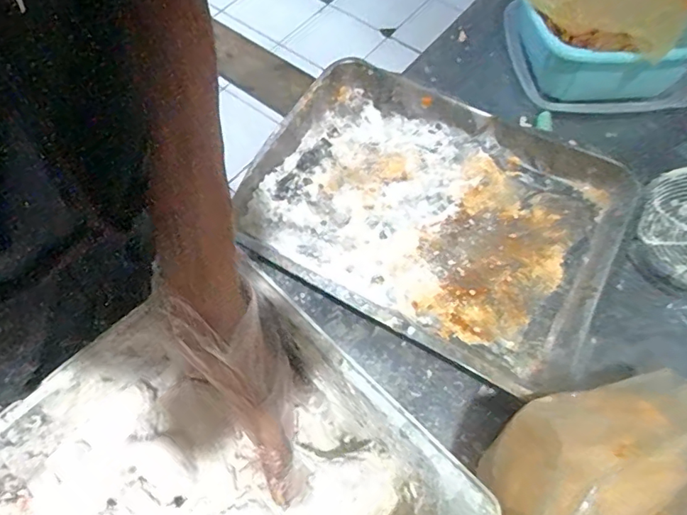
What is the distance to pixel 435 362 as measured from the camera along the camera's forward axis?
1.638ft

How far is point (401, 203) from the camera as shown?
1.900 feet

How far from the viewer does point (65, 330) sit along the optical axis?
12.36 inches

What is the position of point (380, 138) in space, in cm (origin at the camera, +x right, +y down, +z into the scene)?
(4.4, -14.4, 61.7)

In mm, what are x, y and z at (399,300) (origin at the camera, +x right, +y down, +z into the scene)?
(57, 44, 517)

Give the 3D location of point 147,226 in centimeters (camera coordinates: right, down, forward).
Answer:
(-12.5, -2.0, 31.8)

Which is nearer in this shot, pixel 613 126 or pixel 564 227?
pixel 564 227

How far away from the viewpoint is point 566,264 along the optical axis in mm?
541

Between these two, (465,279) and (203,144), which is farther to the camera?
(465,279)

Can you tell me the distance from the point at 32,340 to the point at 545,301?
45.3 centimetres

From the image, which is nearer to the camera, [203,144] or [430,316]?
[203,144]

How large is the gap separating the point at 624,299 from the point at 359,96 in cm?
37.7

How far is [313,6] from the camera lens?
7.309 feet

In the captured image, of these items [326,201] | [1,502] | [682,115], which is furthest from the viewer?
[682,115]

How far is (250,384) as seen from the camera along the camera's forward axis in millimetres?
321

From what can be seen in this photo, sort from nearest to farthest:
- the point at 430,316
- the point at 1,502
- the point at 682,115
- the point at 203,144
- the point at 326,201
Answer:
the point at 203,144 → the point at 1,502 → the point at 430,316 → the point at 326,201 → the point at 682,115

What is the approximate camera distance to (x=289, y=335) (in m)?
0.376

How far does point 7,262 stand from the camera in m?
0.301

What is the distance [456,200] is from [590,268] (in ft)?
0.510

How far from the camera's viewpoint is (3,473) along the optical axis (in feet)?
1.115

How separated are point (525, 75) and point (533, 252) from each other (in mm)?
245

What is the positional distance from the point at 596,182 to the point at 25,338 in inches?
21.76

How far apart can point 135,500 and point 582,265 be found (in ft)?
1.504
